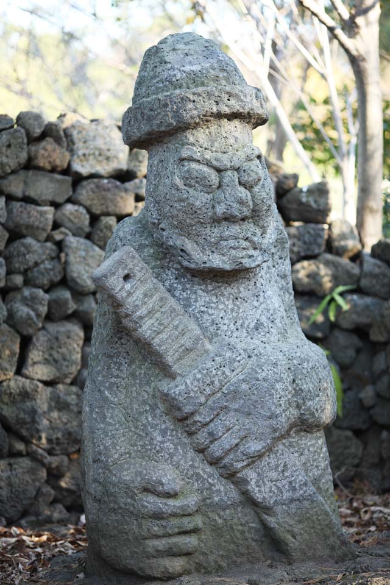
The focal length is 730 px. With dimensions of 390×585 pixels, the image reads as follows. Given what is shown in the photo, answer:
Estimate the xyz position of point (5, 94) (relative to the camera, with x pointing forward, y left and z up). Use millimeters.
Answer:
(10453, 2710, 2823)

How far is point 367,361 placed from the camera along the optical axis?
523cm

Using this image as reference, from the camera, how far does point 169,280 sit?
263cm

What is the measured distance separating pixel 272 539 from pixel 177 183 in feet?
4.21

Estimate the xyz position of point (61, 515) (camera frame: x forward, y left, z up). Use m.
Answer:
(4.50, 0.82, -1.37)

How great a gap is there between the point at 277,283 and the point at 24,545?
1939 millimetres

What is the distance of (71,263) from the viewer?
4.60 metres

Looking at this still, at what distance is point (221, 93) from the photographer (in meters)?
2.54

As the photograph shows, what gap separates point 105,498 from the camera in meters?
2.50

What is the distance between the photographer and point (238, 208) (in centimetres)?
254

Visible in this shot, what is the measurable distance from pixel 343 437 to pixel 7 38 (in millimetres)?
5687

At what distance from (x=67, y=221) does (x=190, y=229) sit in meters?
2.28

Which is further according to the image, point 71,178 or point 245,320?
point 71,178

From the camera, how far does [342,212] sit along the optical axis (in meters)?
6.72

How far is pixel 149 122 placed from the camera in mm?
2572

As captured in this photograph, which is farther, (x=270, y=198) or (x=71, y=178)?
(x=71, y=178)

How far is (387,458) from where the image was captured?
5.04 m

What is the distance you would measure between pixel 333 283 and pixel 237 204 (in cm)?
280

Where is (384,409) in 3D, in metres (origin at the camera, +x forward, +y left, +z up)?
(5.09, -1.32, -0.82)

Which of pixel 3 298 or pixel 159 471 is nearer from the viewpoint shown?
pixel 159 471

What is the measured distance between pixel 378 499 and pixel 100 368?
2.75 metres
